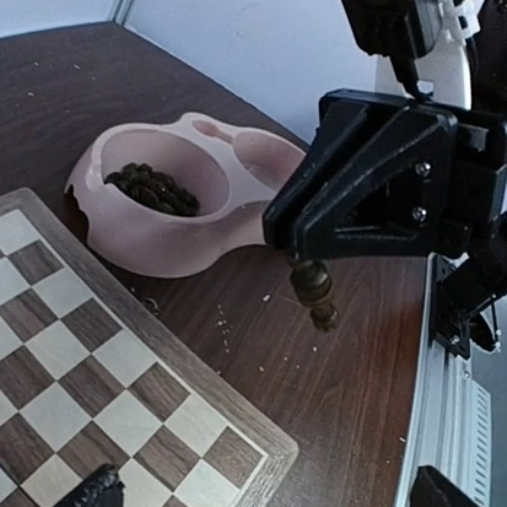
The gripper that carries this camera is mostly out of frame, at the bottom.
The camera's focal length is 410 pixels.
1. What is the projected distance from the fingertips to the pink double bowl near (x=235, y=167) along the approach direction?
approximately 34.4 cm
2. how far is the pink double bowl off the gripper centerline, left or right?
left by 3.3 cm
